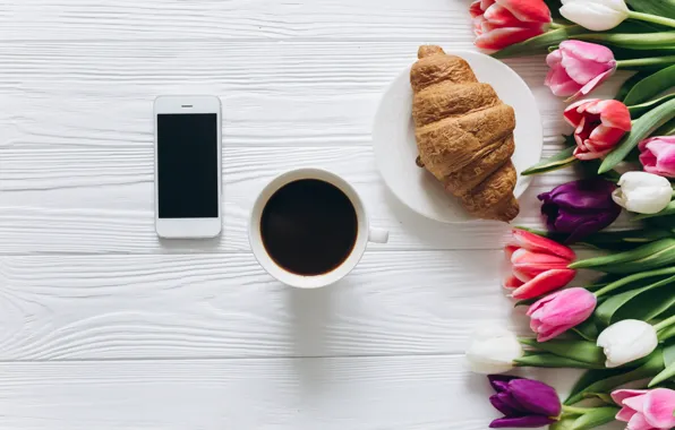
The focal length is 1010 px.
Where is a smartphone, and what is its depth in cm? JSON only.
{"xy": [188, 166], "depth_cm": 89.2}
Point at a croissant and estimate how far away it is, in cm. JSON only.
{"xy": [464, 135], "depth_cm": 82.9}
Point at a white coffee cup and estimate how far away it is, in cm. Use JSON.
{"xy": [340, 269], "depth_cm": 84.3}
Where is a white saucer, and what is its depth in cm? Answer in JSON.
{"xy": [404, 142], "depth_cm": 88.0}
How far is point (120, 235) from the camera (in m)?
0.902
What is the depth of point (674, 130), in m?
0.866
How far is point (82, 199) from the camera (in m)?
0.902
